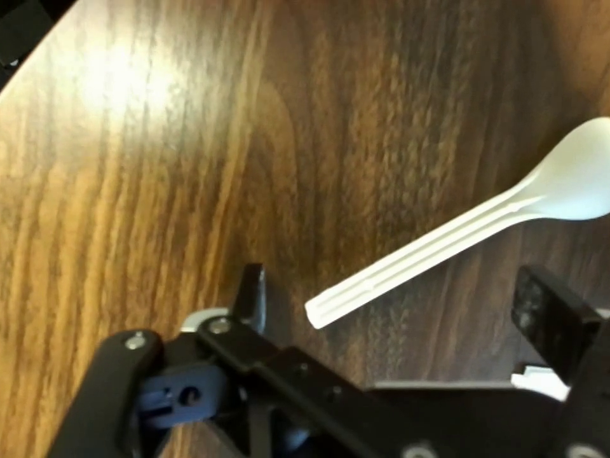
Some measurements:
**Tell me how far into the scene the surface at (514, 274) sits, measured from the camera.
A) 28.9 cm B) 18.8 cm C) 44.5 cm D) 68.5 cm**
B)

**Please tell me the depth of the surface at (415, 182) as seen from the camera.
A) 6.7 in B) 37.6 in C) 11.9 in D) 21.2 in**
A)

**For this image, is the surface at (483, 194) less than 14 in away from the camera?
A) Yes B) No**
A)

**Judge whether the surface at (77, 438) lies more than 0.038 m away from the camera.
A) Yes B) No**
A)

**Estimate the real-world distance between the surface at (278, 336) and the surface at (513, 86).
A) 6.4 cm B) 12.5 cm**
B)

